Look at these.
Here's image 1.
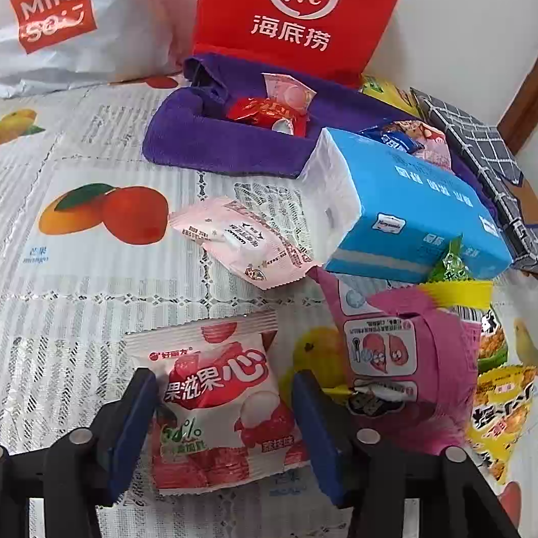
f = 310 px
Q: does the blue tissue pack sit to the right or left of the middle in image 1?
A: right
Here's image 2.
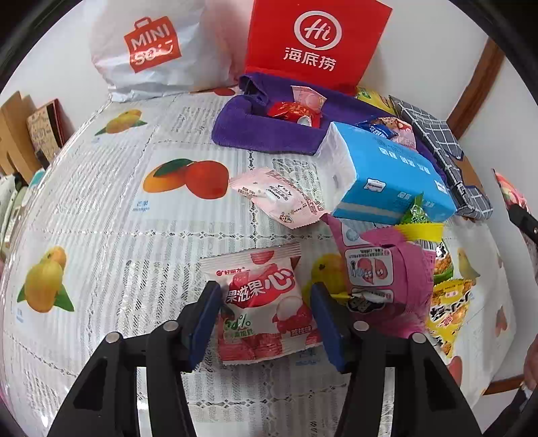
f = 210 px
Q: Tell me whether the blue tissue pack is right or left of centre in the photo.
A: right
